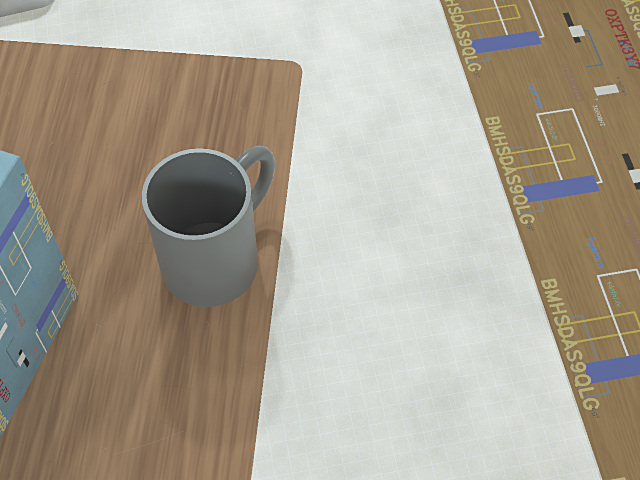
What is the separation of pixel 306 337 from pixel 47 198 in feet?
0.716

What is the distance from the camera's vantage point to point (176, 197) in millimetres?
685

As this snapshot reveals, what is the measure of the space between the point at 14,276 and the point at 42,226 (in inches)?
1.40

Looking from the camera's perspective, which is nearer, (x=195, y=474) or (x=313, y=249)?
(x=195, y=474)

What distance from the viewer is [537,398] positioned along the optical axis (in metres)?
0.663

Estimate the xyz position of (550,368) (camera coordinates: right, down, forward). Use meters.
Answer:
(0.152, 0.085, 0.674)

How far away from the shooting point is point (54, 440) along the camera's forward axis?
647mm

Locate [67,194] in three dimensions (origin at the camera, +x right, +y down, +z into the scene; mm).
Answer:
(-183, -33, 742)

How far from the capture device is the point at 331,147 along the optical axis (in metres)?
0.765

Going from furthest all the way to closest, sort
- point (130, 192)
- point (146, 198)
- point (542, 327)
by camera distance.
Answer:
point (130, 192) → point (542, 327) → point (146, 198)

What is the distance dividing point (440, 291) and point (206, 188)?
0.175m

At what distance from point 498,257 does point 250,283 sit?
175mm

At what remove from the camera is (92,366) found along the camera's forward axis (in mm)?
673

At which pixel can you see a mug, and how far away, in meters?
(202, 208), 0.709 meters

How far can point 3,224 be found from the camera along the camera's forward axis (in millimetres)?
566

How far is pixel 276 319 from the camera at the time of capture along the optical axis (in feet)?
2.269

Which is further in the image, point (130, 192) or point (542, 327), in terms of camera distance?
point (130, 192)

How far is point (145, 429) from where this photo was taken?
651 mm
